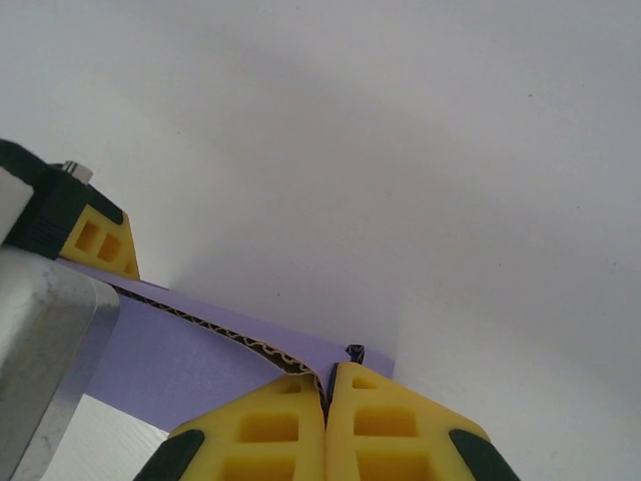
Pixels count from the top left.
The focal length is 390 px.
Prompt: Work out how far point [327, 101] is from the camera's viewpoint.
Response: 26.3 cm

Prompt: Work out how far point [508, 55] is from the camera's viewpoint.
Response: 23.9 cm

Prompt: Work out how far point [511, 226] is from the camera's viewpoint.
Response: 21.2 cm

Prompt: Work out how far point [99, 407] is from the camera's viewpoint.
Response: 24.1 cm

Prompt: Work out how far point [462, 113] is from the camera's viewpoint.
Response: 23.7 cm

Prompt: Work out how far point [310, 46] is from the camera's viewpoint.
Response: 28.0 cm

